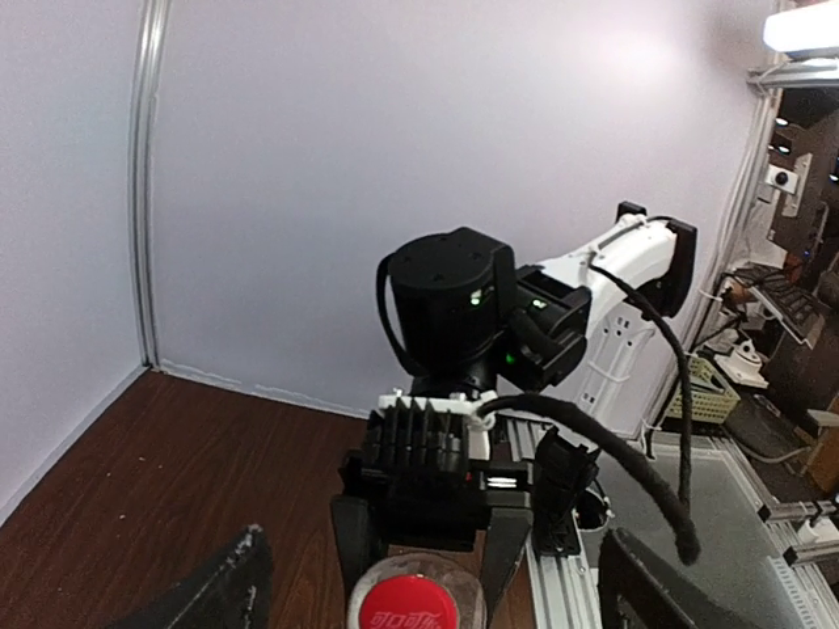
In this image, how far are the gripper's fingertips from the red cap (centimetres)? A rough figure will do. Leave out the unit.
3
